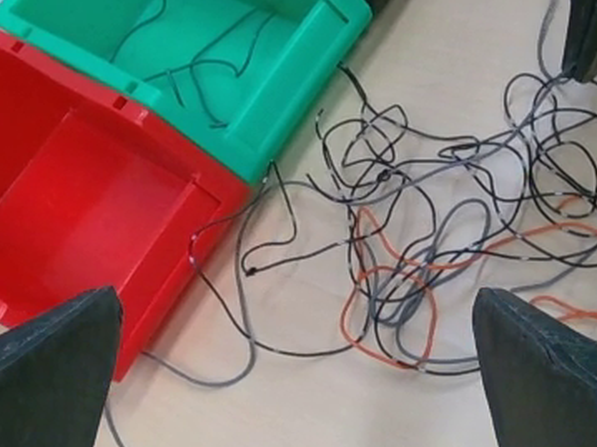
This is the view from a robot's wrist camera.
If one arm comes in from the left edge of the photo and another from the right, which arm is farther from the red bin at (44, 190), right or left? -> right
With x increasing rightward, is the step dx from the red bin at (44, 190) to the image centre positive? -> yes
